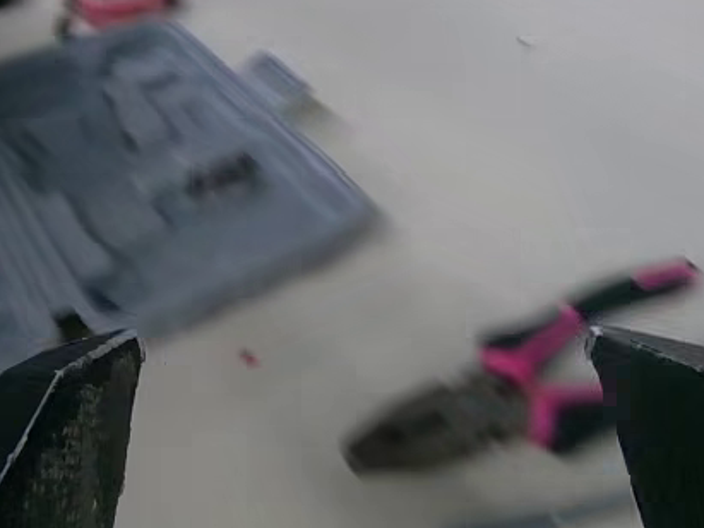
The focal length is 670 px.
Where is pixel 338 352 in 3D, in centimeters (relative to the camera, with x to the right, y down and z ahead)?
(-0.5, 3.2, 23.8)

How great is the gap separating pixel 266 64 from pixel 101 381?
10.59 inches

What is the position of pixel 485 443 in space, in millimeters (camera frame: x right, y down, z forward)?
(43, 58, 215)

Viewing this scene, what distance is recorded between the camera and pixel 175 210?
0.280 metres

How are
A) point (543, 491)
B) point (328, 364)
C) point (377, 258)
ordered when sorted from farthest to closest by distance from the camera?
point (377, 258), point (328, 364), point (543, 491)

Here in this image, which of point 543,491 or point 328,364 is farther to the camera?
point 328,364

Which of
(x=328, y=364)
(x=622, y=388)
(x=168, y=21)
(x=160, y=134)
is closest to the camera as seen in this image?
(x=622, y=388)

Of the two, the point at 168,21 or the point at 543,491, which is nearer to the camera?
the point at 543,491

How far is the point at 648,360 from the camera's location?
0.286 ft

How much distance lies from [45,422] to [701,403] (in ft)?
0.232

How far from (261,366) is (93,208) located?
0.349 ft

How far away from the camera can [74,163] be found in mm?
297

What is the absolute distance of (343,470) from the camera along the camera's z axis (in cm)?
20.7

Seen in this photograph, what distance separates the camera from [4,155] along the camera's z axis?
28.7 cm

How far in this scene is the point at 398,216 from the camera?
0.285 m

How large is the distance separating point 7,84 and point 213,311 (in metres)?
0.186

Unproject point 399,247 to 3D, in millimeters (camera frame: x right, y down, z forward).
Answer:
(19, -6, 272)

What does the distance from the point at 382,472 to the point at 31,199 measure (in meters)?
0.181

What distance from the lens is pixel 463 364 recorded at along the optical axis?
237 mm

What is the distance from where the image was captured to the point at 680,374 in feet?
0.262

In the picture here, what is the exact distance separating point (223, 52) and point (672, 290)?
0.845 ft

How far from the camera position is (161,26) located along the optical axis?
366 mm
